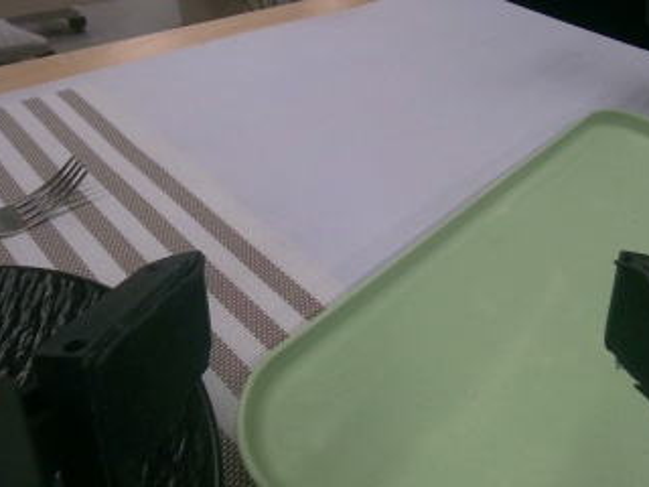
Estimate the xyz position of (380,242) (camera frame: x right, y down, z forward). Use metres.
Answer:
(0.031, -0.001, 0.243)

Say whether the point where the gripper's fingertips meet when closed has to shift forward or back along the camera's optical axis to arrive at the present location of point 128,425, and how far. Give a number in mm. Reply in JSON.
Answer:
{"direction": "back", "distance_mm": 48}

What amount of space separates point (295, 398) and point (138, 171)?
17.9 centimetres

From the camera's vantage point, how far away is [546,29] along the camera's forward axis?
19.63 inches

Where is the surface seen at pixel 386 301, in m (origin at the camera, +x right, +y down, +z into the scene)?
(0.030, 0.028, 0.210)

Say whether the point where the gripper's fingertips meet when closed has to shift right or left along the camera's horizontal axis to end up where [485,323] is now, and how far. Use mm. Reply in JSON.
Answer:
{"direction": "right", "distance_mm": 58}

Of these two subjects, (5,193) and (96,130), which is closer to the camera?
(5,193)

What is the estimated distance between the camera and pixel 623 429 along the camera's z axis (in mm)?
169

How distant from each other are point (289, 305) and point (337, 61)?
0.925ft

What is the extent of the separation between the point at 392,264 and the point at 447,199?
8.2 centimetres

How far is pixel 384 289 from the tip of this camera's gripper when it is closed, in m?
0.10

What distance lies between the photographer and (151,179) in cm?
27.3

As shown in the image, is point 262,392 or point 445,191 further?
point 445,191

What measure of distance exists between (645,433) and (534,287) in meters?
0.08

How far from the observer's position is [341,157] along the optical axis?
299 mm

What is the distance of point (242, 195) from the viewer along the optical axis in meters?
0.27

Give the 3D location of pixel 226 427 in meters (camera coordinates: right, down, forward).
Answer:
(-0.037, 0.070, 0.170)

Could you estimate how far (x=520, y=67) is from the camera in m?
0.42

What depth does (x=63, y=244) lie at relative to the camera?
23.3cm

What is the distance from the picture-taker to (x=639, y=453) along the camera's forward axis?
0.16 m

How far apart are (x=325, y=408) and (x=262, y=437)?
26 mm

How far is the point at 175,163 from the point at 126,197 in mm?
40

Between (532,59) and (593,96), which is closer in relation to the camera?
(593,96)

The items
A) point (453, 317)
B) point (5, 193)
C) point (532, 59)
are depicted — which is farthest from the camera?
point (532, 59)

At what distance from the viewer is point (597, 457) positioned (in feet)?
0.53

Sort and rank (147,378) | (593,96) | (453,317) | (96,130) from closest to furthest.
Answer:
(147,378)
(453,317)
(96,130)
(593,96)

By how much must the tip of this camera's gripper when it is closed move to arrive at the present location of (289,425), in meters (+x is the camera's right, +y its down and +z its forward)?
(-0.032, 0.062, 0.056)
